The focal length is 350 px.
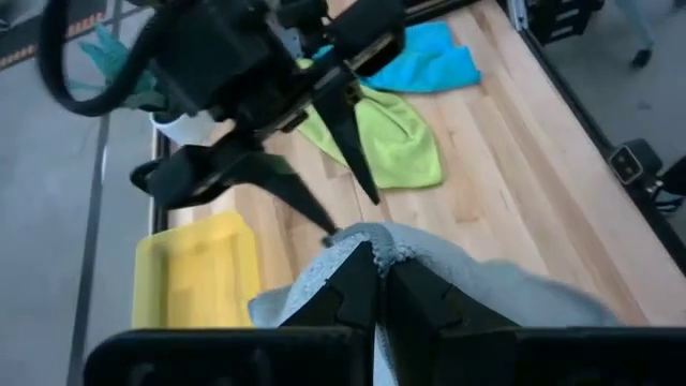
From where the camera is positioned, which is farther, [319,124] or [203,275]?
[319,124]

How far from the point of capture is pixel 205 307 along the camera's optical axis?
56.2cm

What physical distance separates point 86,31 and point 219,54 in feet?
11.998

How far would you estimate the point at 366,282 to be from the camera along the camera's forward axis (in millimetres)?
76

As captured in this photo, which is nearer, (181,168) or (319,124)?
(181,168)

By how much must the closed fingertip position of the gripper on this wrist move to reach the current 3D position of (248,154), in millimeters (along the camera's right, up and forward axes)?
(-70, 45, 103)

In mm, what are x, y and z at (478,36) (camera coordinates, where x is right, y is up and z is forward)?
(247, 298, 643)

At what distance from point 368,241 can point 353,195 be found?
1.546 ft

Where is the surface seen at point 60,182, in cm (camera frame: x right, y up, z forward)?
(-175.5, 8.4, 211.0)

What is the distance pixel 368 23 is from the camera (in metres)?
0.191

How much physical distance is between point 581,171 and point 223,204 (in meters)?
0.585

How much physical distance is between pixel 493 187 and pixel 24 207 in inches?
106.38

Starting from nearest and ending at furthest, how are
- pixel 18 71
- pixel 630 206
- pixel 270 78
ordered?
pixel 270 78 < pixel 630 206 < pixel 18 71

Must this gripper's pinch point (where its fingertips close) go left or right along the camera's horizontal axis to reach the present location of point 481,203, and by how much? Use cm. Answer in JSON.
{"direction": "right", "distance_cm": 19.2}

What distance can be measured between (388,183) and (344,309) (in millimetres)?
503

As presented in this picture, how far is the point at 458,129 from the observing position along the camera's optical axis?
577 millimetres

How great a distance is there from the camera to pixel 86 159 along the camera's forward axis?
2141 millimetres

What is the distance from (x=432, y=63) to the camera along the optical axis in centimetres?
61.1

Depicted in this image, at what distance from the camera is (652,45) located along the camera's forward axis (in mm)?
1349

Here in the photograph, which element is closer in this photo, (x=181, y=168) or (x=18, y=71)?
(x=181, y=168)

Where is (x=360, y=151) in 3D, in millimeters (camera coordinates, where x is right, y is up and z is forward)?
(9, 28, 214)

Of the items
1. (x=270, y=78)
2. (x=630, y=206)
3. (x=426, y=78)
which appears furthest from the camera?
(x=426, y=78)

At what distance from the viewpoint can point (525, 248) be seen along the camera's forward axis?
1.558ft

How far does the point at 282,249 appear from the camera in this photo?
0.570 m

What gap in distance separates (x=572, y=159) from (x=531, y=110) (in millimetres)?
103

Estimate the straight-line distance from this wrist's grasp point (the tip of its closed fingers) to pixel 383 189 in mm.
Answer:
460

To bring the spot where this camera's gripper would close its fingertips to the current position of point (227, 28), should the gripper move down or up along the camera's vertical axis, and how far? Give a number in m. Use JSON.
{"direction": "up", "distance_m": 0.092}
